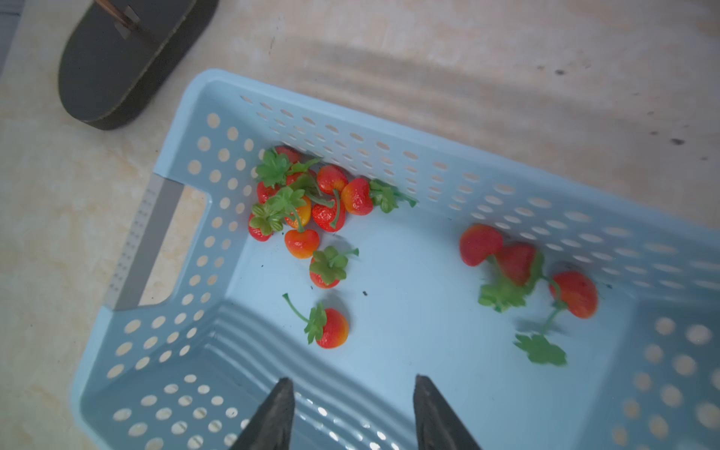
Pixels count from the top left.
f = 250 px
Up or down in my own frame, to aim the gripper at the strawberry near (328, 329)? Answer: down
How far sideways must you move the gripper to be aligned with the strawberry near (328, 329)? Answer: left 2.1 centimeters
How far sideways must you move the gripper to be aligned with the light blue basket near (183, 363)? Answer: left 13.6 centimeters
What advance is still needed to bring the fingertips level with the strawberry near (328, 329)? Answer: 7.3 centimeters
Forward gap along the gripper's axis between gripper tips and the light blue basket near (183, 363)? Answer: 7.1 centimeters
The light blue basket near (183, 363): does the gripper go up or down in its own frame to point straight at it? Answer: down
